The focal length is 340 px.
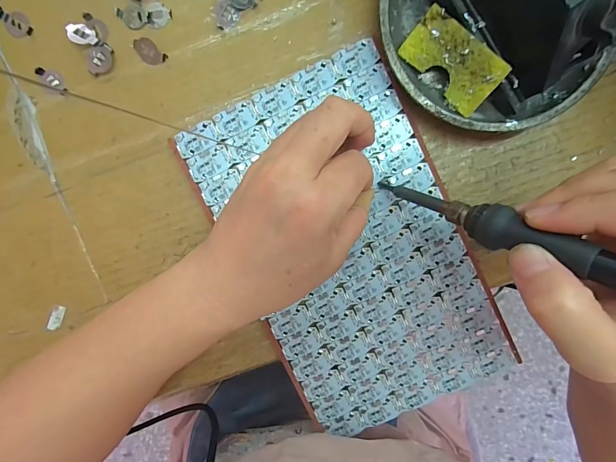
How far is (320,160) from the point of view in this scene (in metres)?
0.17

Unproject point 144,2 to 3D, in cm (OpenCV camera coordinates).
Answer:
(-11.1, -15.5, 23.0)

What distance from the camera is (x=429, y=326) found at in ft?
0.80

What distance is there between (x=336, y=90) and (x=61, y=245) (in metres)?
0.23

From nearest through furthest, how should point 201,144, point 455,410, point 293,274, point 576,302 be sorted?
point 576,302 < point 293,274 < point 201,144 < point 455,410

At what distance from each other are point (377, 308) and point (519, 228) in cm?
11.4

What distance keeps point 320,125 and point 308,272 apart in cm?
7.3

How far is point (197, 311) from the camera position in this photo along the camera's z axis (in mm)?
177

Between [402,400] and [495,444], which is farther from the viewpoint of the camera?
[495,444]

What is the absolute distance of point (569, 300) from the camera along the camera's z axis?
134 millimetres

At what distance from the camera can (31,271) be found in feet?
0.83

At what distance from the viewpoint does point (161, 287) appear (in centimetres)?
18.7

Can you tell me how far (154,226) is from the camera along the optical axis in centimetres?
24.4

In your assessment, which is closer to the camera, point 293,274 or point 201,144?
point 293,274

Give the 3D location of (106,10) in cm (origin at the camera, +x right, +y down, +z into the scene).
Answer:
(-13.6, -15.0, 23.0)

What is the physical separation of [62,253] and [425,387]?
28.6 cm

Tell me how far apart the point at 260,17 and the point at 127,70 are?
99 millimetres

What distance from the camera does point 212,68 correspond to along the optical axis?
0.23 metres

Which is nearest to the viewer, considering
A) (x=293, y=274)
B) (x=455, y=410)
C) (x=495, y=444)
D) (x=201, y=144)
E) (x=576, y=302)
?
(x=576, y=302)

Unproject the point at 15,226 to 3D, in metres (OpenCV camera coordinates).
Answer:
(-0.213, -0.003, 0.247)

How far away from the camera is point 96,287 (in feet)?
0.82

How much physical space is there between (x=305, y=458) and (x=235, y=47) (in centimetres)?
27.7

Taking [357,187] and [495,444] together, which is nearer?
[357,187]
